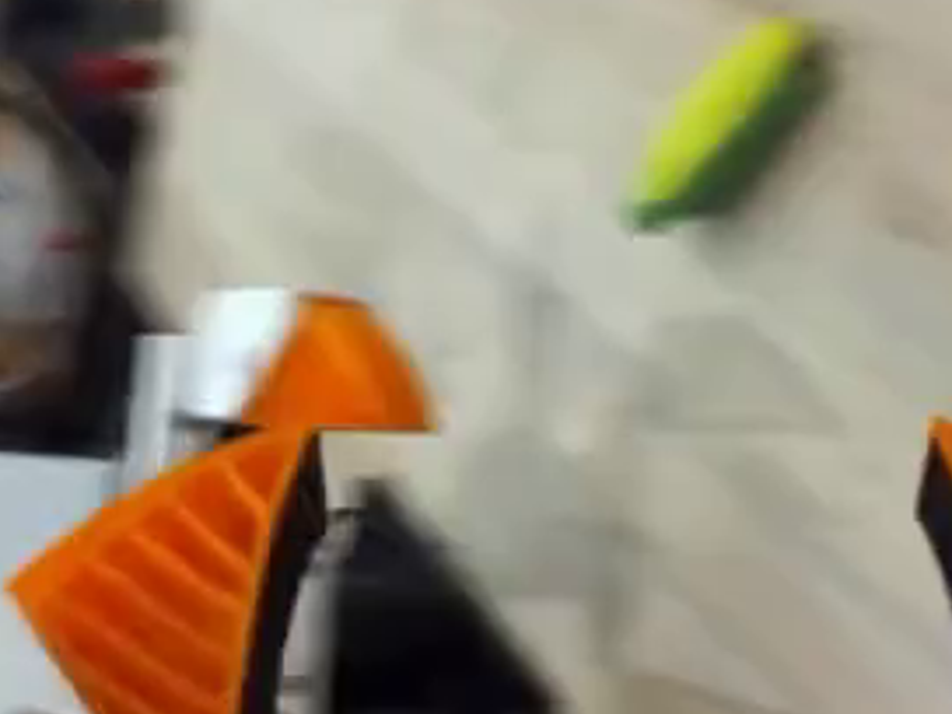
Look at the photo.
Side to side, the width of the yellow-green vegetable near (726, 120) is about 4.2 cm.
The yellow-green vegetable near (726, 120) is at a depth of 44.3 cm.
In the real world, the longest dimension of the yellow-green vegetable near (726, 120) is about 9.2 cm.
